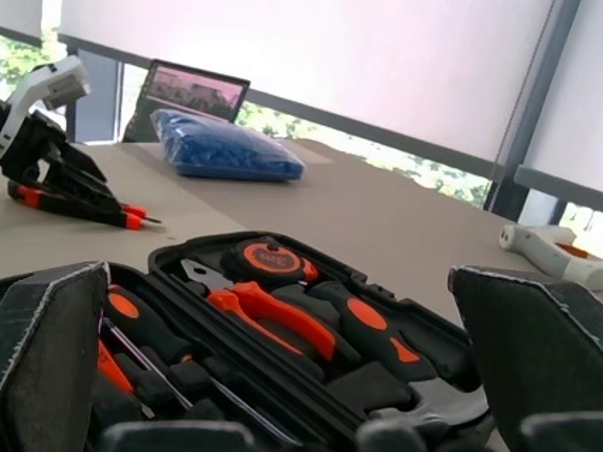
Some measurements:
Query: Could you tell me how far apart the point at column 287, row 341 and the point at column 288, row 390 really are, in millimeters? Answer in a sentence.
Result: The point at column 288, row 390 lies at a distance from the point at column 287, row 341 of about 51 millimeters.
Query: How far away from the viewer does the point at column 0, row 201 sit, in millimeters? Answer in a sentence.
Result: In this image, the depth of the point at column 0, row 201 is roughly 491 millimeters.
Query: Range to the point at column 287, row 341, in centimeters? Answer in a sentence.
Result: Looking through the camera, the point at column 287, row 341 is about 33.1 centimeters away.
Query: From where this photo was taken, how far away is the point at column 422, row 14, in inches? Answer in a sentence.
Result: The point at column 422, row 14 lies at roughly 37.5 inches from the camera.
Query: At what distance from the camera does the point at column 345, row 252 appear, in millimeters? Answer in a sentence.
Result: Along the camera's viewing axis, the point at column 345, row 252 is 559 millimeters out.
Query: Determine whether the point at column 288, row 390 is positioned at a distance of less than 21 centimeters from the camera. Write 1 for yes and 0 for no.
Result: 0
